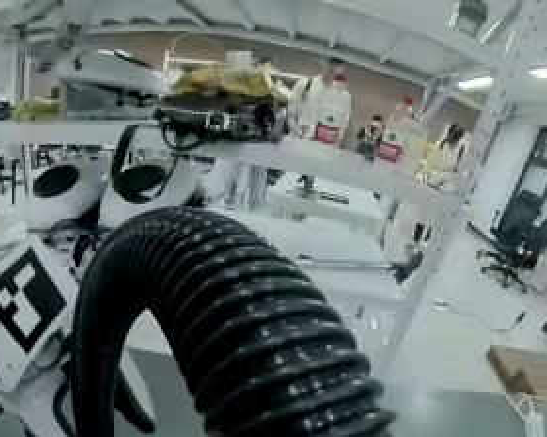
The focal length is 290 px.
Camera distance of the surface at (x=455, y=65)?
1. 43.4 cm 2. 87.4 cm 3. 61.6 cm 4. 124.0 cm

2. 87.4 cm

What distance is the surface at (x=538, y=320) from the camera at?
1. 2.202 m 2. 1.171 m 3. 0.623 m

1. 2.202 m

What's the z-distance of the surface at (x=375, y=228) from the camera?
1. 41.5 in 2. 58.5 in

2. 58.5 in

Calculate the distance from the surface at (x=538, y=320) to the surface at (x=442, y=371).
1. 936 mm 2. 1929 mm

2. 1929 mm

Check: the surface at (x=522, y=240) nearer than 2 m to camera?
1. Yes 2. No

2. No

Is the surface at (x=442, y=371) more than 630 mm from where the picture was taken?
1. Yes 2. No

1. Yes

